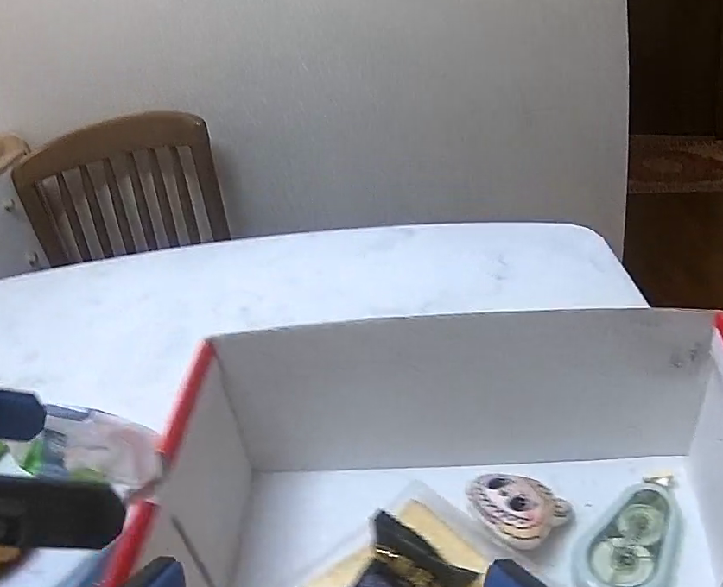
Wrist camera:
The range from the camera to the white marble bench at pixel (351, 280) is 57 centimeters.
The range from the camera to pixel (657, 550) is 28 centimeters.
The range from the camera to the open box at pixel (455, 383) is 34 centimeters.
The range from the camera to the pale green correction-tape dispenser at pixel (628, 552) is 28 centimeters.
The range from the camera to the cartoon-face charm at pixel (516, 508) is 30 centimeters.
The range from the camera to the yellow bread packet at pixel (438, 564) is 26 centimeters.
